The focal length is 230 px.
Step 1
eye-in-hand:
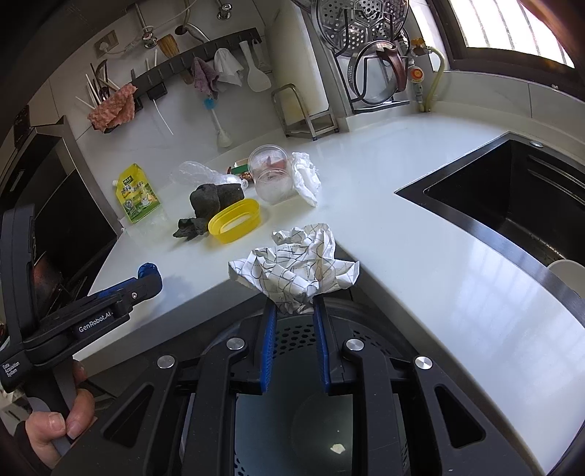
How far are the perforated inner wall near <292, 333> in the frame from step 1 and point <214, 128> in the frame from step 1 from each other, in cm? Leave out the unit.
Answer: 66.1
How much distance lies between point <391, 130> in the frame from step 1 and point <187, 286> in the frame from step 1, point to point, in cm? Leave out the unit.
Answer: 50.8
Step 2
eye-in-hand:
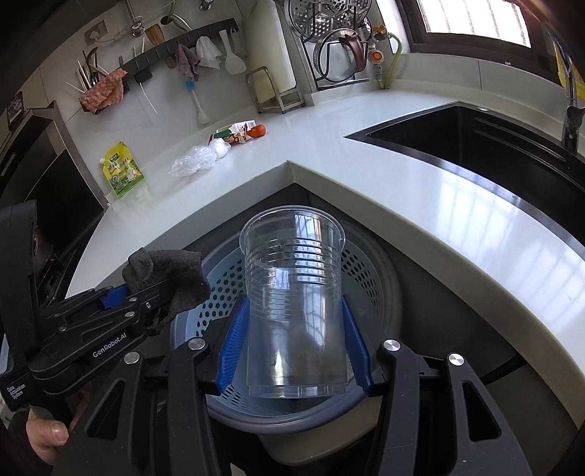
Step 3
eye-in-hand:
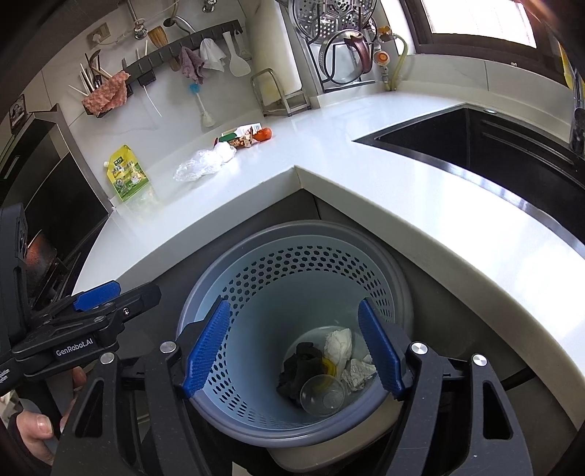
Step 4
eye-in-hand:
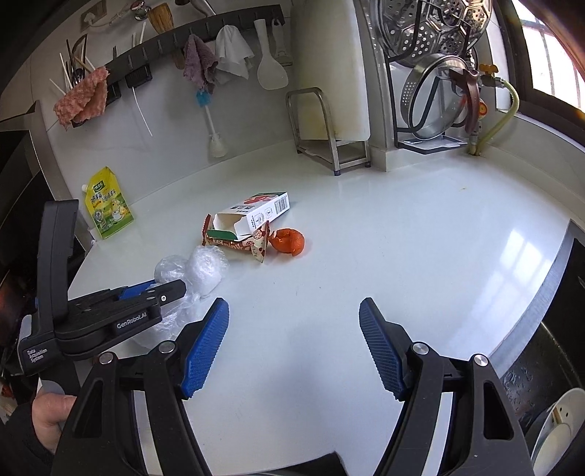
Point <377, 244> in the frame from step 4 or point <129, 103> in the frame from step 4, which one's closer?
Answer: point <377, 244> in the frame from step 4
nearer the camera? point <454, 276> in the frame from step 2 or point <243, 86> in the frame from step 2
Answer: point <454, 276> in the frame from step 2
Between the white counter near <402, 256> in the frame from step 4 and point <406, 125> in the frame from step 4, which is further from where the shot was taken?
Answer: point <406, 125> in the frame from step 4
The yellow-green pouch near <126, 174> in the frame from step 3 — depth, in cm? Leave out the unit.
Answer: 59.9
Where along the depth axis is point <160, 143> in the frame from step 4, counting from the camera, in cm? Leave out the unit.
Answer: 44.5
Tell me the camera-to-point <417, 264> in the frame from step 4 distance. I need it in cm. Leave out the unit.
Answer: 20.5
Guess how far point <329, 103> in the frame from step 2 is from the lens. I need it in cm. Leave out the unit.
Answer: 54.8
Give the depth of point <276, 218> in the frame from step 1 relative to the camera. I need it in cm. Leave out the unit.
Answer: 27.4
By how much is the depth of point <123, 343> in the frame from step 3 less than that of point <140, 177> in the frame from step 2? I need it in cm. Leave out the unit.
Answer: 34.7
